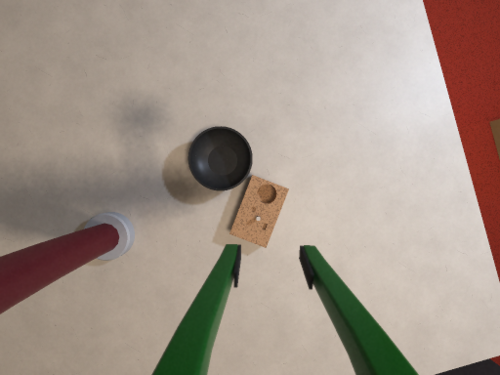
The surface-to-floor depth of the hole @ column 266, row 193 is 1.9 centimeters.
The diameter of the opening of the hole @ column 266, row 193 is 3.6 centimeters.
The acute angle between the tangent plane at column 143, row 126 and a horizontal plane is 0°.
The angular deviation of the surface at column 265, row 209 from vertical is 89°.
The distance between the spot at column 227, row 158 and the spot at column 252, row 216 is 12.0 centimeters.
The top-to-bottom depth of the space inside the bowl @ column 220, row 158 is 3.1 centimeters.
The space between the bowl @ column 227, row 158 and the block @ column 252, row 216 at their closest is 0.7 centimeters.
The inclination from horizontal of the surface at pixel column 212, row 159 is 2°.
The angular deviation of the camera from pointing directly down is 1°.
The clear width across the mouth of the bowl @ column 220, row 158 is 10.7 centimeters.
